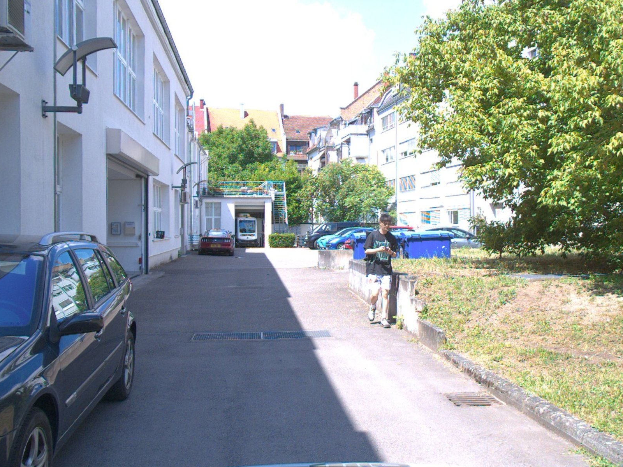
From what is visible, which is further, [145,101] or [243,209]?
[243,209]

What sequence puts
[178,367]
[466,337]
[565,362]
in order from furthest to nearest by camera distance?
1. [466,337]
2. [178,367]
3. [565,362]

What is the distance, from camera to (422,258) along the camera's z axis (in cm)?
1439

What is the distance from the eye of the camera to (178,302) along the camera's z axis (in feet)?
44.2

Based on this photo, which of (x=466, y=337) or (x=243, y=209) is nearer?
(x=466, y=337)

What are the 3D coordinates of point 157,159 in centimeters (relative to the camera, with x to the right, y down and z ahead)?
(-516, -236, 2119)

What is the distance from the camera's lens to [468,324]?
27.7ft

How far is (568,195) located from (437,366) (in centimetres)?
351

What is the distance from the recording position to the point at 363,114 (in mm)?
68492

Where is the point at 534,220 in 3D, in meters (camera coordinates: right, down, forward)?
(4.38, -0.24, 12.27)

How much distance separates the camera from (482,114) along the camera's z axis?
425 inches

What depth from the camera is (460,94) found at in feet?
32.5

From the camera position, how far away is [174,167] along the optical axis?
94.5ft

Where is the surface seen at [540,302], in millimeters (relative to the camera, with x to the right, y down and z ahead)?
(3128, 902, 8520)

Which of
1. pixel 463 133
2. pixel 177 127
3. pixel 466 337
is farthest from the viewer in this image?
pixel 177 127

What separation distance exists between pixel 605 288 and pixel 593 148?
203 centimetres

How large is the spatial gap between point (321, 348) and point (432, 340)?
1504 millimetres

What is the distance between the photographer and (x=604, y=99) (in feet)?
25.4

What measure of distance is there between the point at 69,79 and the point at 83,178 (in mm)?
1996

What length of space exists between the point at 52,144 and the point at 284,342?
5.08 metres

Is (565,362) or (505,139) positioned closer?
(565,362)

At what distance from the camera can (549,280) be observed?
931cm

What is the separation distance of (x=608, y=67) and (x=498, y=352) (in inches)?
139
